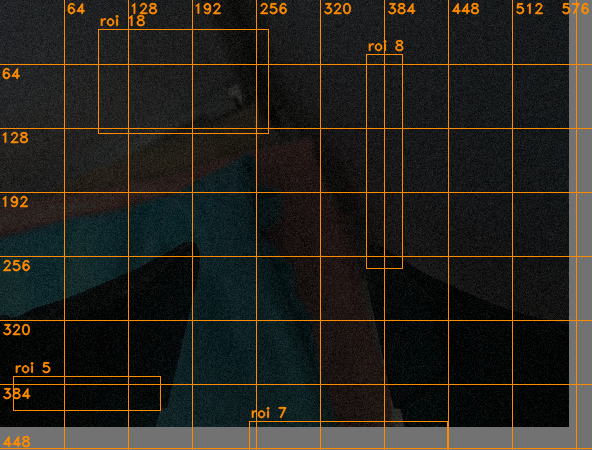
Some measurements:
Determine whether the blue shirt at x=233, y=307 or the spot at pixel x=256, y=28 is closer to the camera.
the blue shirt at x=233, y=307
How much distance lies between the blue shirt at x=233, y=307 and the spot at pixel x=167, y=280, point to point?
5.5 cm
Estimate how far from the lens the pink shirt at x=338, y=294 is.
20.4 cm
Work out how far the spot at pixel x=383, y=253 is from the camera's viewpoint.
13.5 cm
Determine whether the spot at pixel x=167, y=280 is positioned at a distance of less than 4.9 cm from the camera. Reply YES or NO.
NO
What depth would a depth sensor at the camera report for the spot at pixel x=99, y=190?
21.9 cm
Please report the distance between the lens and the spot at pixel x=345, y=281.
20.5 cm
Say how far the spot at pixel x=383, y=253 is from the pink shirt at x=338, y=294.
7.6 cm
